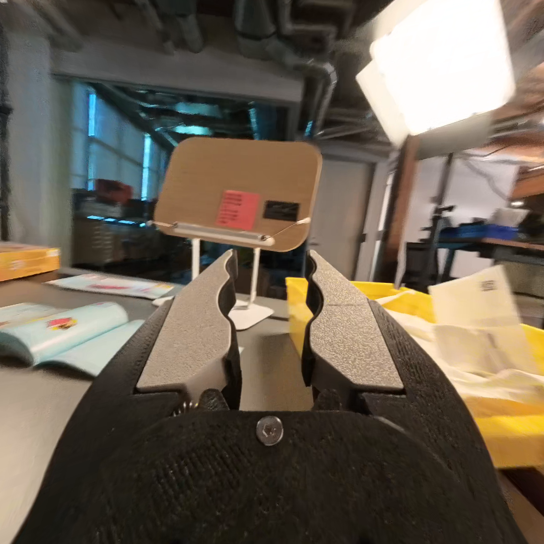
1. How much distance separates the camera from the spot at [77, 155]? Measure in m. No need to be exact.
About 3.53m
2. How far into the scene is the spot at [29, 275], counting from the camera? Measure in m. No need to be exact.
About 0.53m
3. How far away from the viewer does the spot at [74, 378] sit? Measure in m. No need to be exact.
About 0.23m
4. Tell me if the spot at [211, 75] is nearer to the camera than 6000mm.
Yes
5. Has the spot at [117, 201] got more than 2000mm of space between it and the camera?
Yes
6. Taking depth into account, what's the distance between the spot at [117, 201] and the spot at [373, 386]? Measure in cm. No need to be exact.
About 440cm
